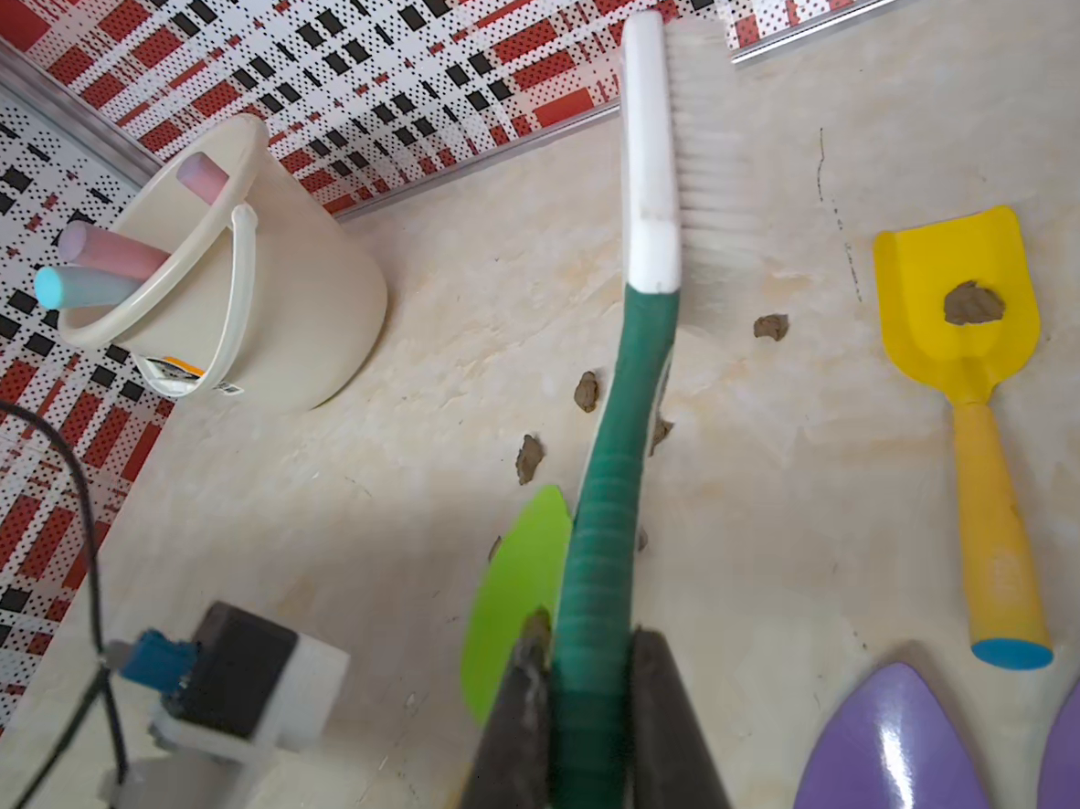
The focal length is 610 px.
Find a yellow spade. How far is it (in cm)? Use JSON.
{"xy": [952, 271], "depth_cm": 32.0}
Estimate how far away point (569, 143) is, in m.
0.59
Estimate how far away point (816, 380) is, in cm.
34.3
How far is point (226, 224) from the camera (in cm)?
43.2
